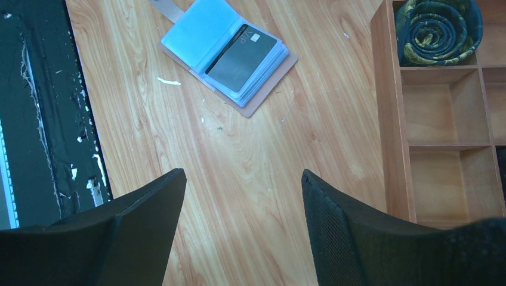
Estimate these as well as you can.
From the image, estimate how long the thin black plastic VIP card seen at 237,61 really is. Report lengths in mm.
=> Somewhere around 85 millimetres.
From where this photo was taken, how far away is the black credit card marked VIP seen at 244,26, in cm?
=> About 33.1 centimetres.
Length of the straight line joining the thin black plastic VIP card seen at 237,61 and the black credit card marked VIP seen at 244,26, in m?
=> Just about 0.051 metres.
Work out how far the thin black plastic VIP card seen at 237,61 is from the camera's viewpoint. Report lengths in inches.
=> Maybe 12.6 inches.
